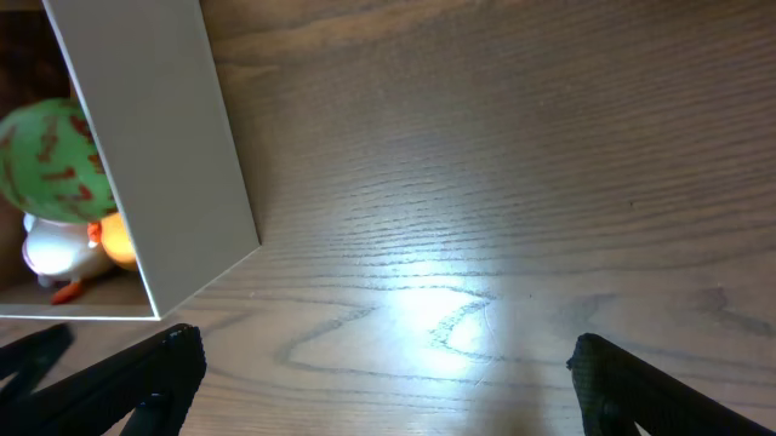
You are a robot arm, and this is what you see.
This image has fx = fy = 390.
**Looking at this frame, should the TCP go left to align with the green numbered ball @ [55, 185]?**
Yes

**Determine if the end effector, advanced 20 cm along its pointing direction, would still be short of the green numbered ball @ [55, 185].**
No

